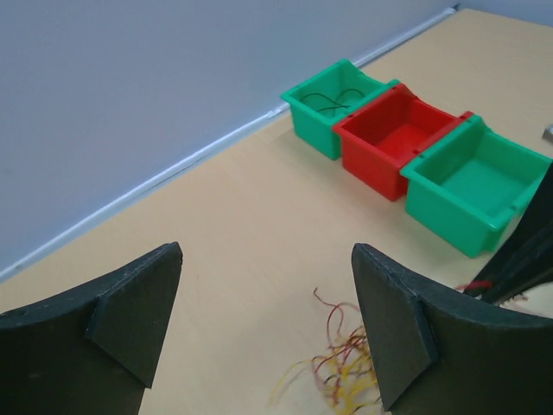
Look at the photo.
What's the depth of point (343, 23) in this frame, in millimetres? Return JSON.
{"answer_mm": 642}
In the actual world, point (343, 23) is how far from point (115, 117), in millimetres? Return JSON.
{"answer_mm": 451}
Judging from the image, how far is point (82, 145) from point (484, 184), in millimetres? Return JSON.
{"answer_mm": 571}
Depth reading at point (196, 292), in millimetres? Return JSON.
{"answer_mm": 430}
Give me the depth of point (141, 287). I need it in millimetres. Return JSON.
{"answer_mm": 110}
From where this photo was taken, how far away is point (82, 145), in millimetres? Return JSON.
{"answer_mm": 495}
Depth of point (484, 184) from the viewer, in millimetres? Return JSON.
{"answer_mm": 451}
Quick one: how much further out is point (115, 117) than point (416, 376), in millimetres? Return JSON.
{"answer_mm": 414}
